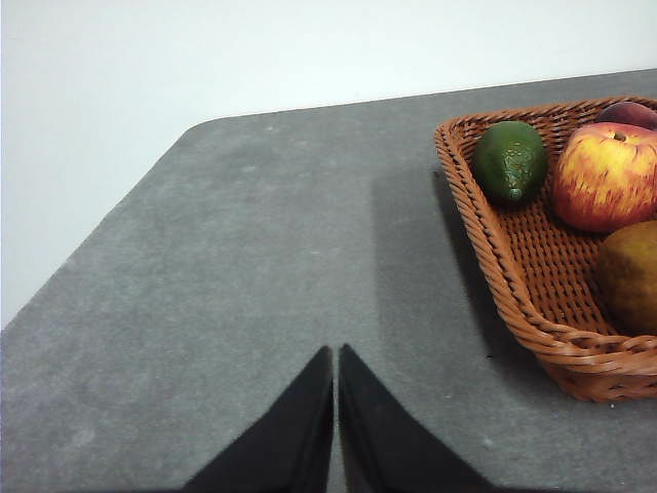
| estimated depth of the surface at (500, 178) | 0.351 metres. |
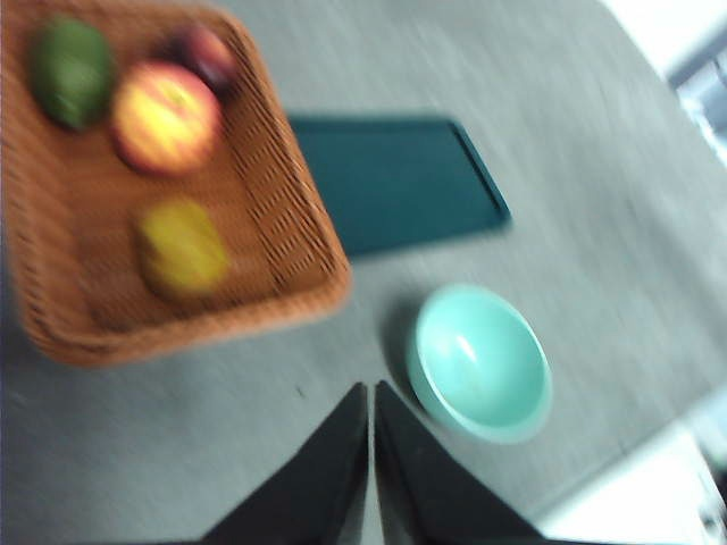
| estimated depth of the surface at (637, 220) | 0.693 metres. |
